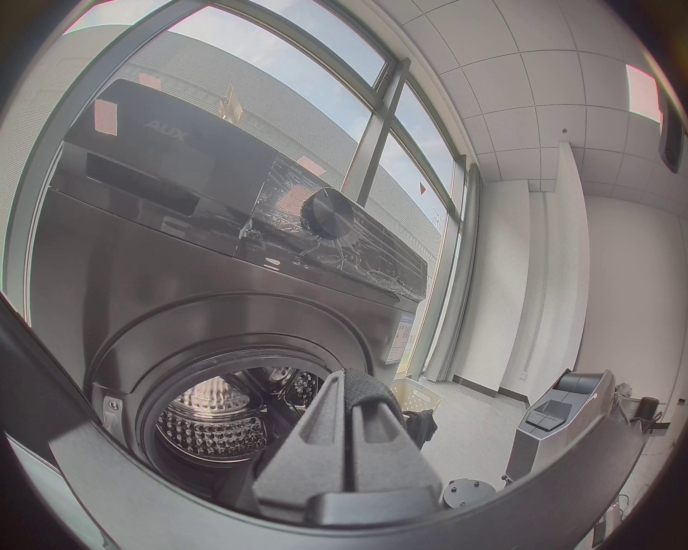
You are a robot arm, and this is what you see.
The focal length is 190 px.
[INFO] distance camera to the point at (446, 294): 195.3 centimetres
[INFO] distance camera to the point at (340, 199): 21.2 centimetres
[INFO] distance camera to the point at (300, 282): 20.3 centimetres
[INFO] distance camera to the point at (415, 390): 86.0 centimetres
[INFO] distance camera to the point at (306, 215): 19.1 centimetres
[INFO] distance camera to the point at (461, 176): 195.0 centimetres
